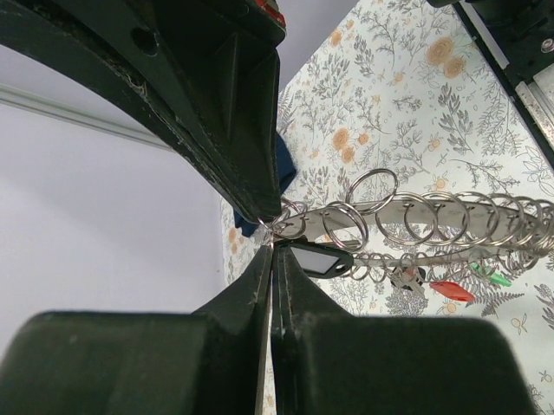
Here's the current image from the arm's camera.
Quick one: depth of the point at (22, 145)? Give it in mm.
Answer:
~749 millimeters
How much distance separates the camera from the point at (228, 232)? Give it in mm.
Answer:
~900 millimeters
Tell me if the point at (153, 240) is nearer to the camera than 600 millimeters.
Answer:
no
